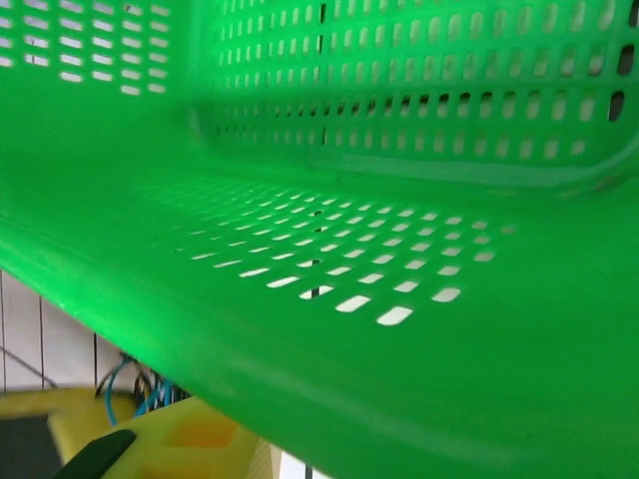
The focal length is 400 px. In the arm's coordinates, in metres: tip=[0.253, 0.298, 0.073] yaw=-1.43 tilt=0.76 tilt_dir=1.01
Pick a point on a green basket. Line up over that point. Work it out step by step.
Green basket: pixel (346, 214)
Where the gripper would land: (427, 336)
Offset right in the picture ≈ -0.016 m
Offset up in the picture ≈ 0.044 m
Picture right, in the arm's axes = (cos(yaw), sin(yaw)) = (cos(-1.43), sin(-1.43)) = (0.140, -0.990)
Picture up, in the arm's axes = (-sin(yaw), cos(yaw)) = (0.990, 0.140)
Move = offset right × picture right + offset up × picture up = -0.016 × (0.140, -0.990) + 0.044 × (0.990, 0.140) = (0.041, 0.022) m
New position = tip + move = (0.253, 0.298) + (0.041, 0.022) = (0.294, 0.320) m
Length of the move = √(0.041² + 0.022²) = 0.047 m
Already lined up (within 0.02 m)? 0.047 ≥ 0.02, so no
